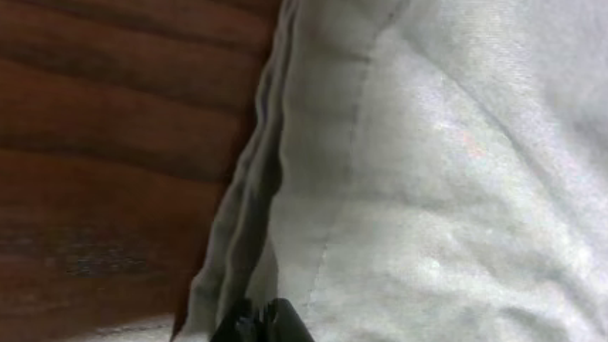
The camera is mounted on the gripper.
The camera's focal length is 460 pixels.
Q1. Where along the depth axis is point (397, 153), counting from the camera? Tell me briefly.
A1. About 0.112 meters.

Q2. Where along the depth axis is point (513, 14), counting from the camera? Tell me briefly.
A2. About 0.125 meters.

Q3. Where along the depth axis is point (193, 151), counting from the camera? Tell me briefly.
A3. About 0.091 meters.

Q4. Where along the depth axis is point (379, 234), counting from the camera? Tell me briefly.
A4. About 0.113 meters.

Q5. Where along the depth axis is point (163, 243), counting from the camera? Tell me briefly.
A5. About 0.092 meters.

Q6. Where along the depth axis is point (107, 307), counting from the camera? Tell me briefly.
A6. About 0.089 meters.

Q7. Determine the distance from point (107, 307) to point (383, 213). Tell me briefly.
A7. The distance is about 0.065 meters.

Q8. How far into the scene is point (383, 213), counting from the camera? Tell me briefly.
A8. Maybe 0.113 meters.

